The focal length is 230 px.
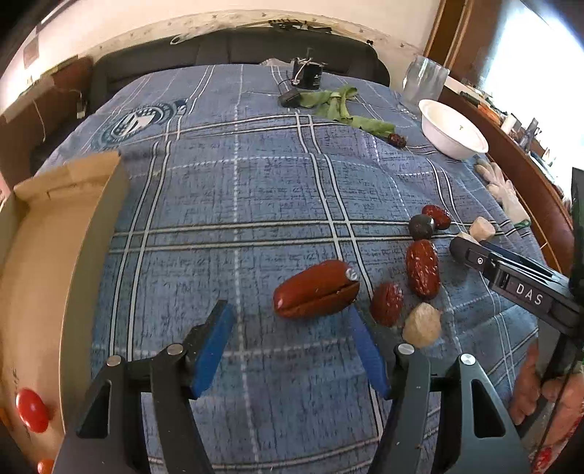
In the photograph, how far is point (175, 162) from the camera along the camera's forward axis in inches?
7.17

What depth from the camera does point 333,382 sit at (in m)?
0.11

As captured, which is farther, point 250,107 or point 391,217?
point 250,107

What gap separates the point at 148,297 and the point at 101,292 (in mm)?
41

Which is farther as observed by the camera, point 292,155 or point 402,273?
point 292,155

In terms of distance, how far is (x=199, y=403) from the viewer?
0.09 meters

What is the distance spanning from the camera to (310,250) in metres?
0.15

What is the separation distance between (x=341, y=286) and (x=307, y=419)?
3.01 inches

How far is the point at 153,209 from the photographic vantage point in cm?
15.4

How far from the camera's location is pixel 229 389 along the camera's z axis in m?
0.10

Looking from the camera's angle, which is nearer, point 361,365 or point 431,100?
point 361,365

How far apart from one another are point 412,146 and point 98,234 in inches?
14.94

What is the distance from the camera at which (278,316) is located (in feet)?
0.41

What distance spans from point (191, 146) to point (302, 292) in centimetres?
18.4

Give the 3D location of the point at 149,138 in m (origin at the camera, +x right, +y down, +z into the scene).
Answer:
(-0.169, -0.128, 0.206)

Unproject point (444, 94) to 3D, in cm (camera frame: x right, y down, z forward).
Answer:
(74.4, -73.1, 71.0)

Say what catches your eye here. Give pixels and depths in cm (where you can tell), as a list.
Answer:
- dark round fruit [421,227]: 16.6 cm
- cardboard box [44,292]
- pale chunk [422,325]: 11.6 cm

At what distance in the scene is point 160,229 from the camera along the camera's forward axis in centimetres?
14.5
